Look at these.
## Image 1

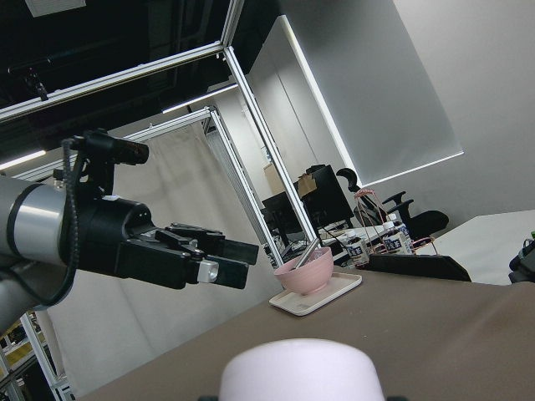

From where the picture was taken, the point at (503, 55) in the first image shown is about 8.1 ft away.
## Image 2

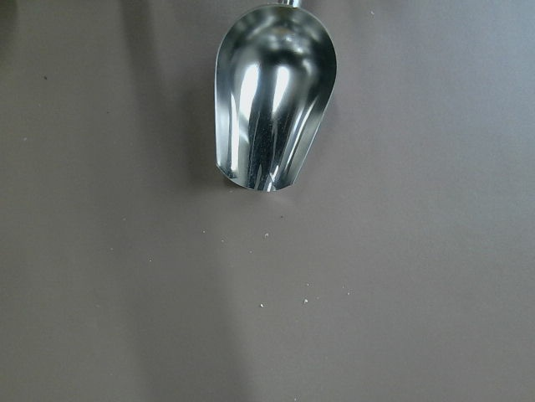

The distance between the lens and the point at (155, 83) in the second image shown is 1.1 ft.
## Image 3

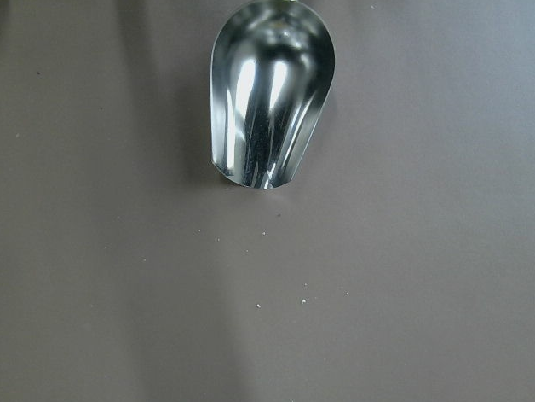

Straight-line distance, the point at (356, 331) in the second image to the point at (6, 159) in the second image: 1.2 ft.
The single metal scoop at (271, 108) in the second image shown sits 1.1 ft from the camera.
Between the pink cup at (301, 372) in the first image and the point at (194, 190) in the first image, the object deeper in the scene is the point at (194, 190) in the first image.
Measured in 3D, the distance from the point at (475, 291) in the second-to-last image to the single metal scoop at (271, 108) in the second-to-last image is 0.8 ft.
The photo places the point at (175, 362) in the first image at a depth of 3.7 ft.
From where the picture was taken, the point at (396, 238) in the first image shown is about 3.6 ft away.
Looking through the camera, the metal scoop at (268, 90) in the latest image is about 1.1 ft away.
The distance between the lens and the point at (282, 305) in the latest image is 1.1 ft.
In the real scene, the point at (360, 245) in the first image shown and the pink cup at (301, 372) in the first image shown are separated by 3.8 ft, point to point.
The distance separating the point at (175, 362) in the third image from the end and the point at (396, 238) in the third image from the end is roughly 2.4 ft.
